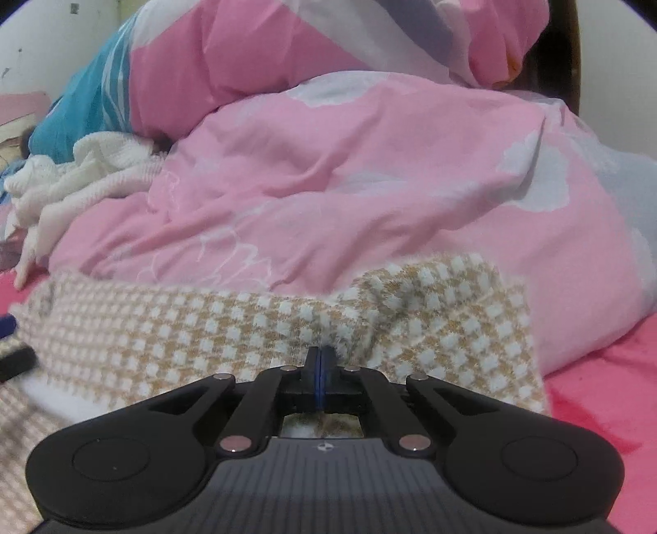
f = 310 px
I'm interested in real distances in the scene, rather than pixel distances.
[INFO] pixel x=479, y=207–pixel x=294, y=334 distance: 14.6 cm
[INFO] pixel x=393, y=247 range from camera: 17.7 cm
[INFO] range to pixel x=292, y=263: 18.3 cm
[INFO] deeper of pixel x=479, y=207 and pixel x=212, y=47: pixel x=212, y=47
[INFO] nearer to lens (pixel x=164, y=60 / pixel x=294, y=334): pixel x=294, y=334
